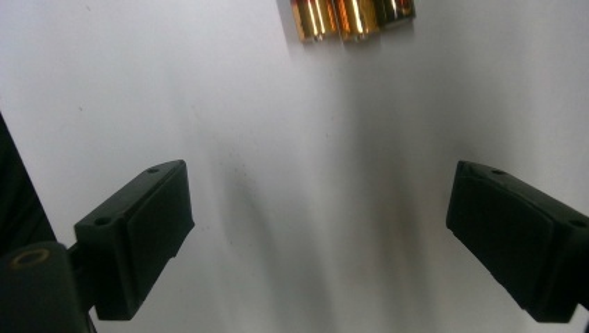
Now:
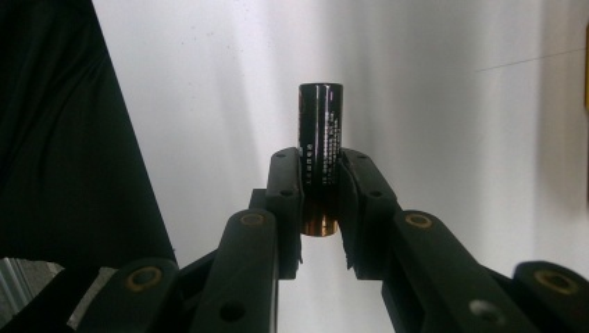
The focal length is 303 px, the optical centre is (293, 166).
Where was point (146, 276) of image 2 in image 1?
on the gripper
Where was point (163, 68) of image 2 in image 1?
hidden
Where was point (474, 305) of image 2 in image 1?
on the gripper
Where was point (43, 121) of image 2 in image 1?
out of view
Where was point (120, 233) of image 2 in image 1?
out of view
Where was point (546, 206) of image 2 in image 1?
out of view
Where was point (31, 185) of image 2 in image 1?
out of view
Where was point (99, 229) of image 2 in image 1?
out of view
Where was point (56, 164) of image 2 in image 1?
out of view
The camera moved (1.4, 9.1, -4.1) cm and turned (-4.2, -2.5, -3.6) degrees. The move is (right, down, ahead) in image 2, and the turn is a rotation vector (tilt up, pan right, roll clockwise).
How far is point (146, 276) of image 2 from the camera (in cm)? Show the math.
In image 1: it moves with the camera, so can't triangulate
Estimated depth ≈ 5.8 cm
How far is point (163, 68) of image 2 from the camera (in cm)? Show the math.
In image 1: hidden, so can't triangulate
Estimated depth ≈ 17.7 cm
